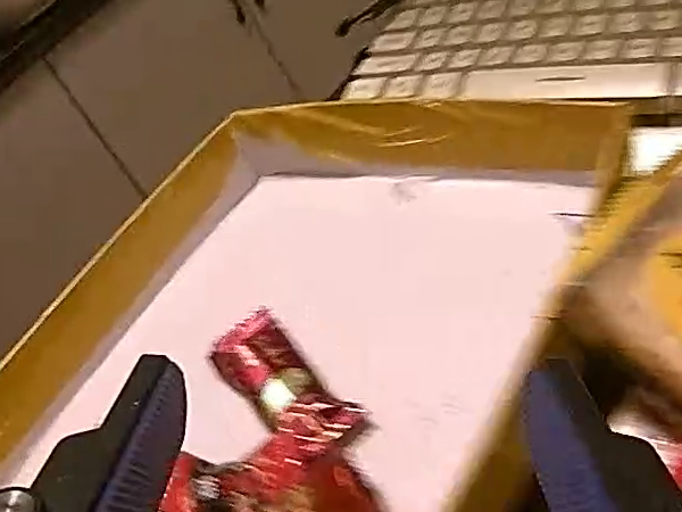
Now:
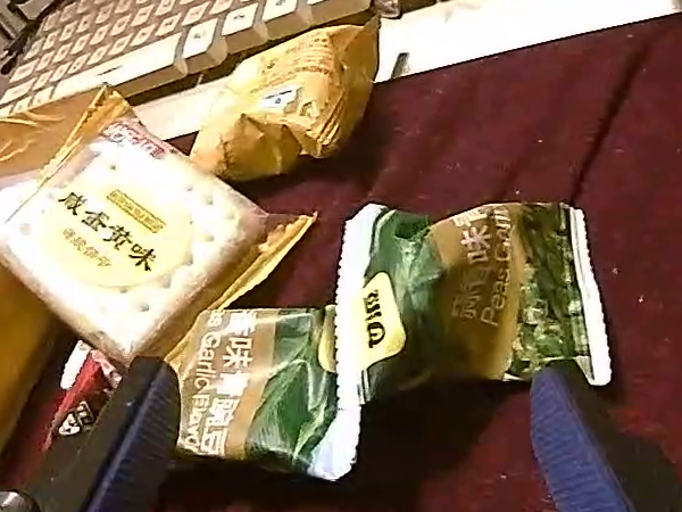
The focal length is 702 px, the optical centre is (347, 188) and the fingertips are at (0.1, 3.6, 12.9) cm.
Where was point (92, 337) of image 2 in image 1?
out of view
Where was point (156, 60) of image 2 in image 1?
[637, 86]
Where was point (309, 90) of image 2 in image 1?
out of view
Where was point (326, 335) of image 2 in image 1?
out of view
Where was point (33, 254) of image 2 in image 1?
[644, 318]
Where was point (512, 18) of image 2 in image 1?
out of view
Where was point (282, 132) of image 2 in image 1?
out of view
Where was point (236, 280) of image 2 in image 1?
out of view
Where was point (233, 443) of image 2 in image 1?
out of view
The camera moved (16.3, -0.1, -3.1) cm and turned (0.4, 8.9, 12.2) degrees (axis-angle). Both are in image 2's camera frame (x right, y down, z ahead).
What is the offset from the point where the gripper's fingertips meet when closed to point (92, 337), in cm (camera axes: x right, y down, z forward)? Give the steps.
Same point in image 1: out of view, so can't triangulate
Estimated depth ≈ 20.1 cm
Right of the camera ≈ -7.8 cm
Down from the camera ≈ 4.5 cm
From the fingertips = (right, down, depth) - fingertips = (-7.8, 4.5, 20.1) - (0.1, 3.6, 12.9) = (-7.9, 0.9, 7.2) cm
Between the fingers? no
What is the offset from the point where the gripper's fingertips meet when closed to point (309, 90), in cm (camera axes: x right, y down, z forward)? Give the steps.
Same point in image 1: out of view, so can't triangulate
Estimated depth ≈ 22.9 cm
Right of the camera = (x - centre x) * depth / focal length = (309 - 347) * 22.9 / 702 = -1.2 cm
Down from the camera = (y - centre y) * depth / focal length = (90 - 188) * 22.9 / 702 = -3.2 cm
From the fingertips = (right, down, depth) - fingertips = (-1.2, -3.2, 22.9) - (0.1, 3.6, 12.9) = (-1.3, -6.8, 10.0) cm
Between the fingers? no
